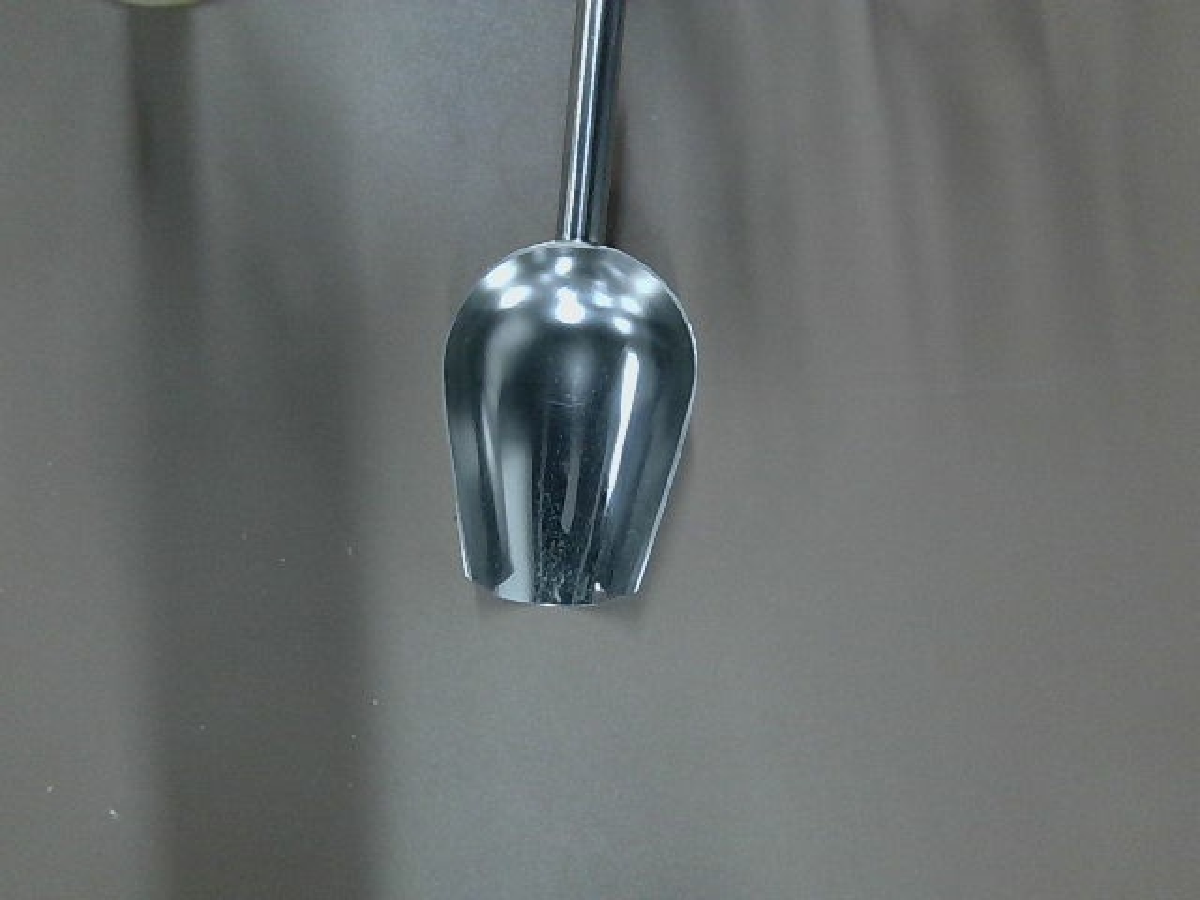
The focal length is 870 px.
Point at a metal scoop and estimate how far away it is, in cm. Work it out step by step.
Position in the image: (569, 347)
Edges: (465, 302), (677, 302)
Size in the image = 677 - 465 = 212 px
Real size ~ 8.0 cm
Distance from the camera = focal length * real size / size in the image = 870 * 8.0 / 212 = 32.8 cm
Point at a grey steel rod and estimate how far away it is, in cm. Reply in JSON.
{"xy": [589, 182], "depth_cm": 32.6}
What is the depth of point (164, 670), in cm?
35.3
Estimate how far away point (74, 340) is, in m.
0.353
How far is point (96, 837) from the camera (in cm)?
35.0
